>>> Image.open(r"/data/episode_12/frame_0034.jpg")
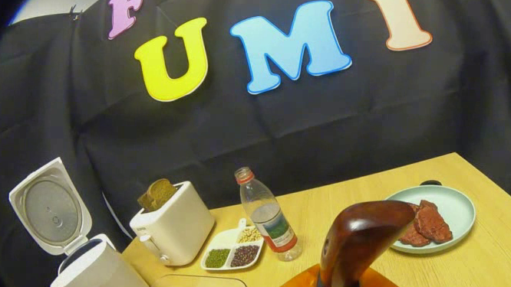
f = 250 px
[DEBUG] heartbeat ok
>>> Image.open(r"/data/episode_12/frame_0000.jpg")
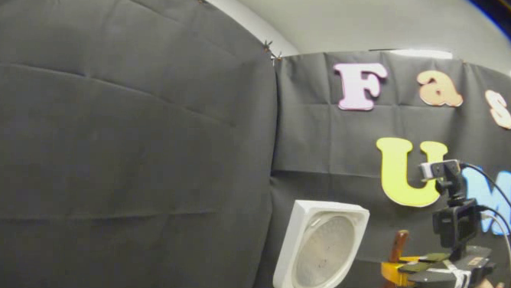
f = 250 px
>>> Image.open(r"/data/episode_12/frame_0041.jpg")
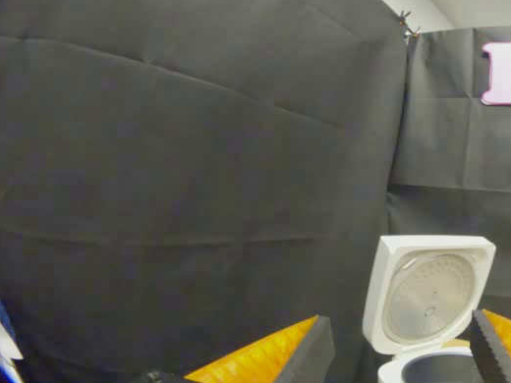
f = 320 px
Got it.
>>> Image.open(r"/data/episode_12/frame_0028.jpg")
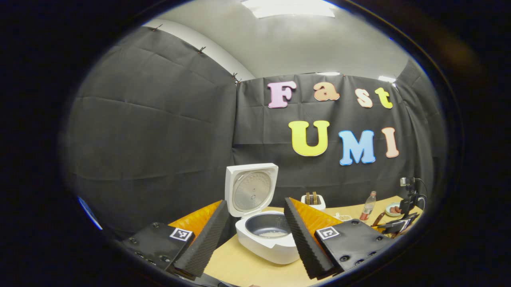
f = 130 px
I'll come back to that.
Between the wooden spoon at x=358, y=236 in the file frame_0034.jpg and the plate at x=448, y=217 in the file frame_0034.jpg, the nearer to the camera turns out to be the wooden spoon.
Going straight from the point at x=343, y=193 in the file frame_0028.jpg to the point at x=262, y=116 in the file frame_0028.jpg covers 1028 millimetres.
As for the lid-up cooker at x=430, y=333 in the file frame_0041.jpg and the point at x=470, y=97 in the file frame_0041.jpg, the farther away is the point at x=470, y=97 in the file frame_0041.jpg.
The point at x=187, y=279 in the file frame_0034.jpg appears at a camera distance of 499 millimetres.
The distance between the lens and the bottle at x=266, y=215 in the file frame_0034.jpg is 438 millimetres.
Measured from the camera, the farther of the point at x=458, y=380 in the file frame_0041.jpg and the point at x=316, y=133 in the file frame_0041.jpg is the point at x=316, y=133 in the file frame_0041.jpg.
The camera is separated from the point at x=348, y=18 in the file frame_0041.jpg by 974 millimetres.
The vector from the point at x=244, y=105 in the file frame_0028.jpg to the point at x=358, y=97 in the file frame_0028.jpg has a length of 1165 millimetres.
